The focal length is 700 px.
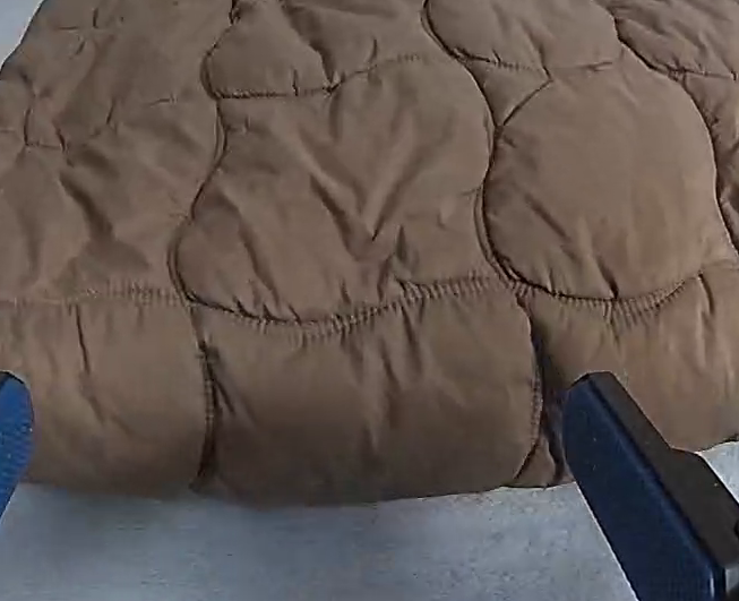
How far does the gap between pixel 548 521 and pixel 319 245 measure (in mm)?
128

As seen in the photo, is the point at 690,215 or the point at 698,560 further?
the point at 690,215

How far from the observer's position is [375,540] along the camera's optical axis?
231 mm

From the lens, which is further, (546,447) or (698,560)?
(546,447)

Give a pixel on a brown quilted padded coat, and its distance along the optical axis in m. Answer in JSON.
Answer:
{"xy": [419, 198], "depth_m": 0.209}

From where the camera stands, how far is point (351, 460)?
0.198 metres

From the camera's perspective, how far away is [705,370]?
0.662 feet

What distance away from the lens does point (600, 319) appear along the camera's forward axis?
0.665 ft

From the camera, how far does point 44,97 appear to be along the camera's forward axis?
274 mm

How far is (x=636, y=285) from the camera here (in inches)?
8.01

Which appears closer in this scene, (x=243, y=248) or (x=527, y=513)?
(x=243, y=248)

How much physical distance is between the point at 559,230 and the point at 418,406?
0.068 m

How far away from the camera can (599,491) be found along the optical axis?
102 millimetres

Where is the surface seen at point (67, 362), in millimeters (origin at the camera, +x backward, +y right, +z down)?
(-184, -84, 20)

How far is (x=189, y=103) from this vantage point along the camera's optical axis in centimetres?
24.5

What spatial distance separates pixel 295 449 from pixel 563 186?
0.373 ft

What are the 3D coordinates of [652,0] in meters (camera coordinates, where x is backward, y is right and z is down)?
(-0.302, 0.144, -0.141)

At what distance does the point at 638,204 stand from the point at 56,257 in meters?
0.185
